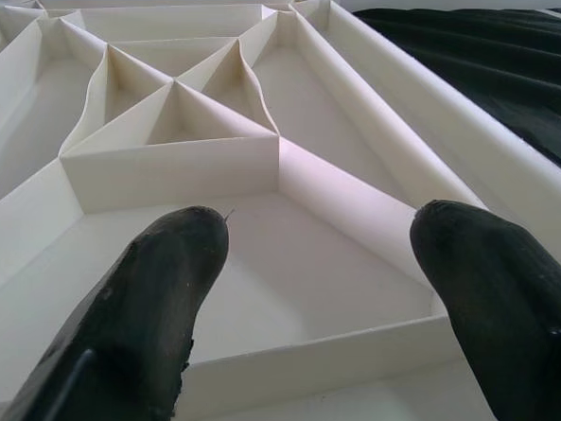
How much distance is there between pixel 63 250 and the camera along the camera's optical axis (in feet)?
0.557

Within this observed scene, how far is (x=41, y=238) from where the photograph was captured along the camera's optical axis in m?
0.169

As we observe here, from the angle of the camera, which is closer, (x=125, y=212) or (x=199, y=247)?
(x=199, y=247)

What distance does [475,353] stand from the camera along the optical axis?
7.5 centimetres

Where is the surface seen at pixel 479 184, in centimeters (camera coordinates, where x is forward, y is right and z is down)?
(20.7, 10.9, -1.4)

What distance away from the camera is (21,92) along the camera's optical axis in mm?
284

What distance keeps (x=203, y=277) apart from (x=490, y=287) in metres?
0.059

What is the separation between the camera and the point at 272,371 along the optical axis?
4.25 inches

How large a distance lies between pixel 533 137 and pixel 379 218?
197 millimetres

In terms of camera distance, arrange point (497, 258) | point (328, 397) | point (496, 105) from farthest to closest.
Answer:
point (496, 105), point (328, 397), point (497, 258)

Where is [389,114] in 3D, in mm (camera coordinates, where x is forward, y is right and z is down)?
(219, 63, -55)

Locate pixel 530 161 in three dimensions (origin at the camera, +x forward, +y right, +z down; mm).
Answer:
(194, 128, -25)

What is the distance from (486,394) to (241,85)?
0.270 meters

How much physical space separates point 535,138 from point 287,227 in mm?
219

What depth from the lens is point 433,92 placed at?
26.0 cm

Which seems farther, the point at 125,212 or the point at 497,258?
the point at 125,212

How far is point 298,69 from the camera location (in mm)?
348

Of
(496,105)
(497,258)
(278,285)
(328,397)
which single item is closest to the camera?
(497,258)

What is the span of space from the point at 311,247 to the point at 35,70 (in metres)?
0.279

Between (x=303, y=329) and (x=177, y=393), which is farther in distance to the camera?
(x=303, y=329)

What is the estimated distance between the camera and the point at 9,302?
14.7cm

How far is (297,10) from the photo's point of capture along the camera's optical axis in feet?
1.321

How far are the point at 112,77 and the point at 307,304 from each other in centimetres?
22.6
